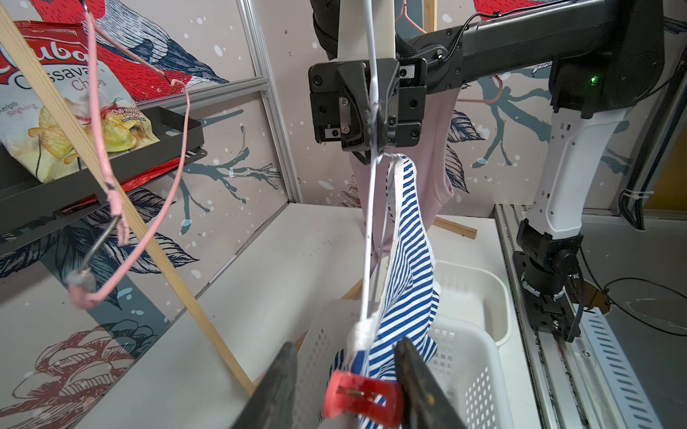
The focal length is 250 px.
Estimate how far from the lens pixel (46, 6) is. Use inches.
about 15.5 inches
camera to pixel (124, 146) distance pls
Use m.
about 0.378 metres
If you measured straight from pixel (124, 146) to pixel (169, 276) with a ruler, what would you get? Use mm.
about 242 millimetres
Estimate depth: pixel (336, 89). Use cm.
about 20.2 centimetres
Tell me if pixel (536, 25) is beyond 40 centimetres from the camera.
no
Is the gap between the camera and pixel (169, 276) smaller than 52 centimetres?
yes
